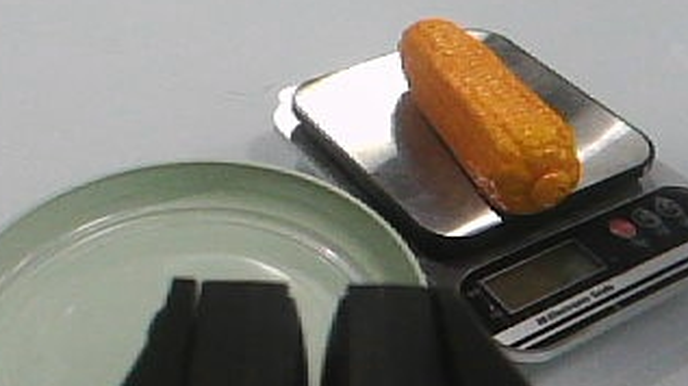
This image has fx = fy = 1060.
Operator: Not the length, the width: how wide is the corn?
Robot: roughly 1.8 in
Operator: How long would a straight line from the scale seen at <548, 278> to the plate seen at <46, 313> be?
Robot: roughly 8.4 in
